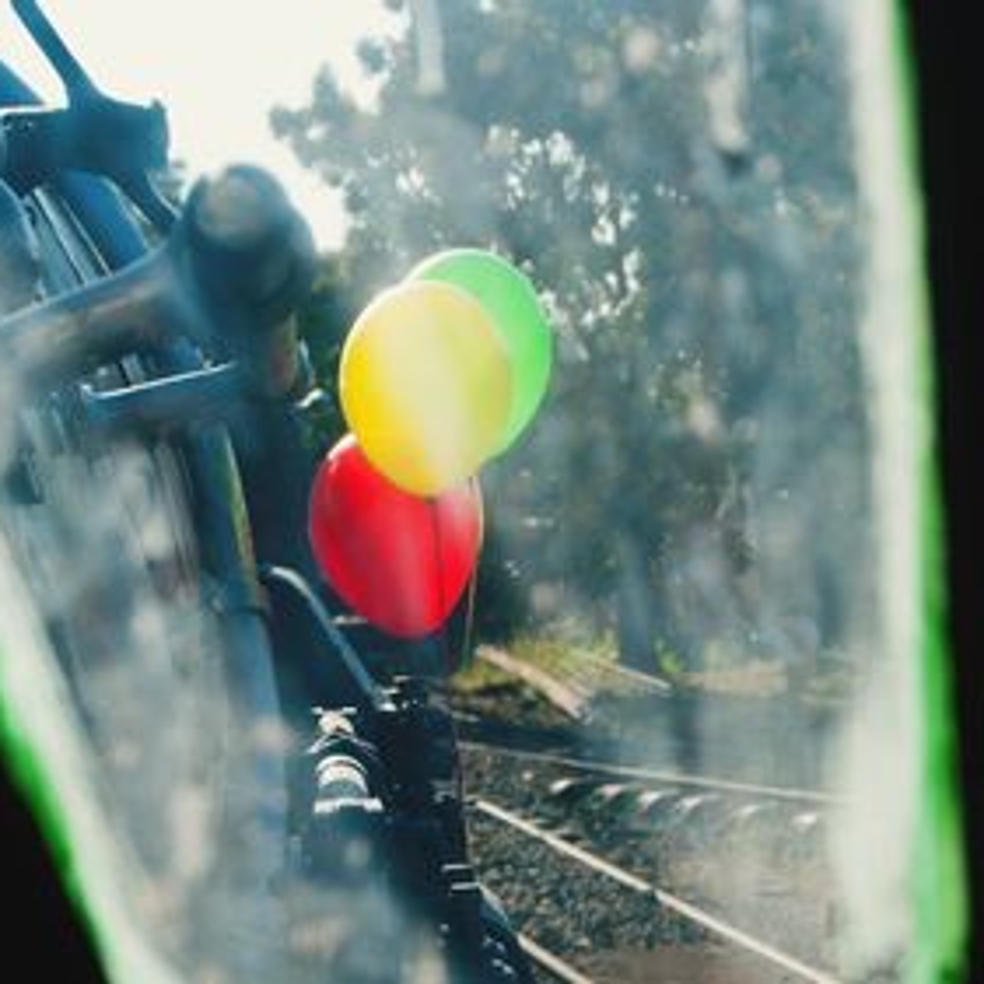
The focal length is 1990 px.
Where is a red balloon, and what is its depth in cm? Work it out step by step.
Pixel: (393, 541)
Opposite edges: (320, 474), (456, 604)
Span in the image = √((456 - 320)² + (604 - 474)²) = 188 px
Physical span ≈ 27.3 cm
Distance = focal length · physical span / span in the image = 1990 · 27.3 / 188 = 289.0 cm
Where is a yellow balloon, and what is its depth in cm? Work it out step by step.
Pixel: (425, 386)
Opposite edges: (418, 281), (432, 492)
Span in the image = √((432 - 418)² + (492 - 281)²) = 211 px
Physical span ≈ 27.1 cm
Distance = focal length · physical span / span in the image = 1990 · 27.1 / 211 = 255.6 cm
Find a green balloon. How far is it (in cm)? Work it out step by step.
Pixel: (506, 320)
Opposite edges: (467, 250), (537, 407)
Span in the image = √((537 - 467)² + (407 - 250)²) = 172 px
Physical span ≈ 24.5 cm
Distance = focal length · physical span / span in the image = 1990 · 24.5 / 172 = 283.5 cm
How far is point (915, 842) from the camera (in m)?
1.426
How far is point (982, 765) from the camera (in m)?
1.402
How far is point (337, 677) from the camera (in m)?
3.081
